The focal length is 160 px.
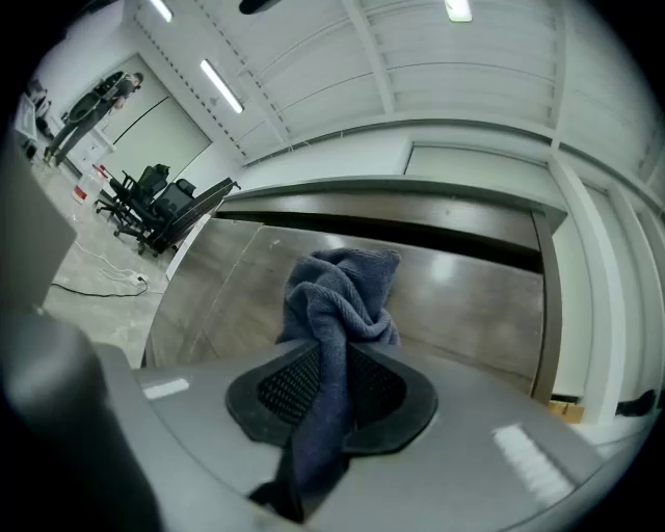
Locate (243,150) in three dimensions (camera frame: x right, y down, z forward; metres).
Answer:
(-2.189, -2.655, 2.857)

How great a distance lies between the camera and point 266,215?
27.3cm

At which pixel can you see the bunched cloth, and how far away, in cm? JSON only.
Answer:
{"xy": [342, 295], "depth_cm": 9.8}

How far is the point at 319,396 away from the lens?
3.41 inches

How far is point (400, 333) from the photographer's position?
9.8 cm

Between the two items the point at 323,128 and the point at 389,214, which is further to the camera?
the point at 323,128

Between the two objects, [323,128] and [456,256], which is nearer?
[456,256]

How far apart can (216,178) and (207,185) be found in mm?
269

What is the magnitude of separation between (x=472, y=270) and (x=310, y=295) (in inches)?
4.76

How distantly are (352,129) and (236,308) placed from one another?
2407mm

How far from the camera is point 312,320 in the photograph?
0.097 meters

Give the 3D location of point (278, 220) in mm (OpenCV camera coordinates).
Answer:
(-99, -72, 251)

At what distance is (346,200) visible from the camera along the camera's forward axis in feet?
0.626

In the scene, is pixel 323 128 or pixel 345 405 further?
pixel 323 128

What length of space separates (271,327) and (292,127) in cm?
305.2

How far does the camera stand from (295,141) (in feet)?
6.850

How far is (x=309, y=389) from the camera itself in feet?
0.265

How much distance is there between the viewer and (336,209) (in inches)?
7.44
